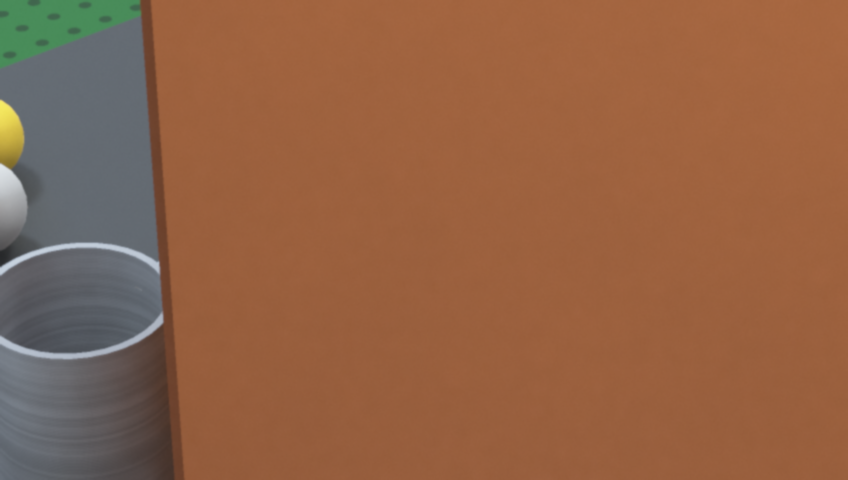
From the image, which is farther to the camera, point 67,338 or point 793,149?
point 67,338

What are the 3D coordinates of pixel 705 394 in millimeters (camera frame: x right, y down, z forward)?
(73, 40, 652)

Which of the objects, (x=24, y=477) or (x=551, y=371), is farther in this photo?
(x=24, y=477)

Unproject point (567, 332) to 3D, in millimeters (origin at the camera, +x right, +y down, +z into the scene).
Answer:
(37, 24, 641)

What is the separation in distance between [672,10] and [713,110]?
3.0 cm

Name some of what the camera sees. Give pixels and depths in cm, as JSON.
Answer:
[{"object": "mug", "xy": [85, 392], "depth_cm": 89.1}]

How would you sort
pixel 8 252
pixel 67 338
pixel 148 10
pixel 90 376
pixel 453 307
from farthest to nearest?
pixel 8 252 > pixel 67 338 > pixel 90 376 > pixel 453 307 > pixel 148 10

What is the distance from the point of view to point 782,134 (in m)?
0.607

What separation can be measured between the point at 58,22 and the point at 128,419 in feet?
7.108

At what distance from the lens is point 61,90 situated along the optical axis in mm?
1214

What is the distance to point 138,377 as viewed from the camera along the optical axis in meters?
0.899

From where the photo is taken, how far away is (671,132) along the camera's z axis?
60.7 centimetres

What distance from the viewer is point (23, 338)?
3.113ft

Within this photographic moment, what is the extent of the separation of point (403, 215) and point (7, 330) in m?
0.353

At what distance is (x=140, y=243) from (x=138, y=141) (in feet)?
0.279

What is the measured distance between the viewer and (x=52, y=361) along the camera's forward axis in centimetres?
88.3

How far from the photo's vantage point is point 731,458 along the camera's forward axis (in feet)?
2.179

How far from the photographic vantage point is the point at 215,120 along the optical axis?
1.990ft
